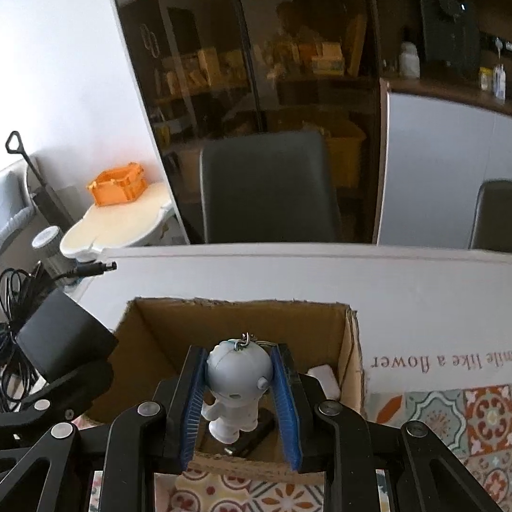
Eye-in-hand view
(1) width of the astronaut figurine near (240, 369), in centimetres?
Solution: 2.1 cm.
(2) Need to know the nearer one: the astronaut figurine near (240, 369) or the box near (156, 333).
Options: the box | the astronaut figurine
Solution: the astronaut figurine
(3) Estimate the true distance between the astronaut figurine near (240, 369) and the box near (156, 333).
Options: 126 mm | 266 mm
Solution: 266 mm
